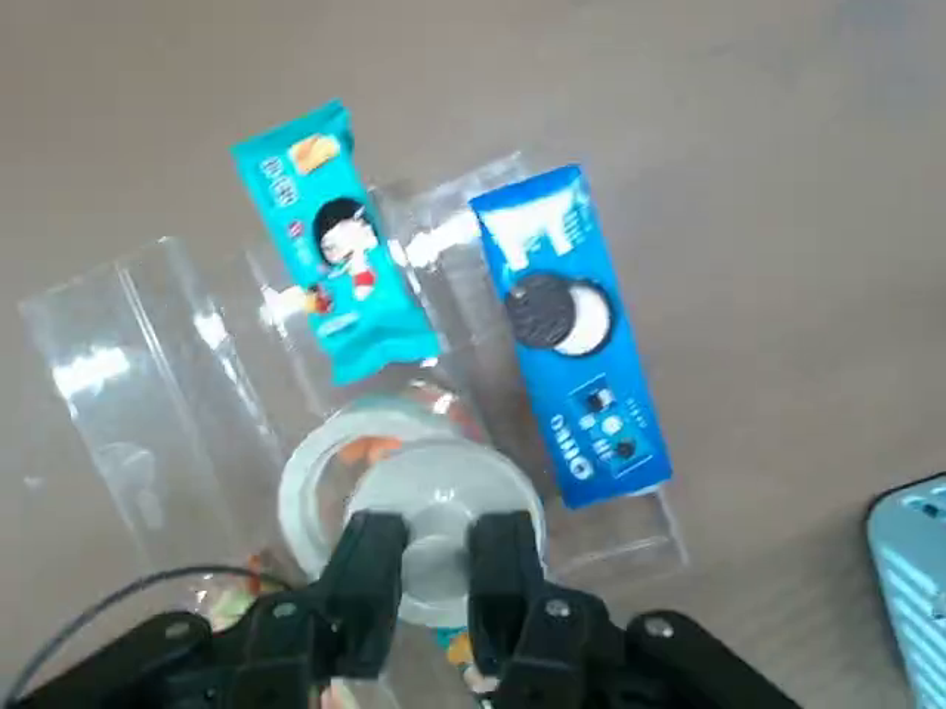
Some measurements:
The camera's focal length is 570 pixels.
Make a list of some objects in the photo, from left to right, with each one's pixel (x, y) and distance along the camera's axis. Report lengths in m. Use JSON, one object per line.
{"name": "clear plastic tray", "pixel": [189, 395], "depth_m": 0.393}
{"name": "teal snack package", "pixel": [302, 177], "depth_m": 0.255}
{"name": "blue Oreo cookie package", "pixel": [552, 271], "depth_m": 0.297}
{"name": "light blue device", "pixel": [905, 526], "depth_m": 0.358}

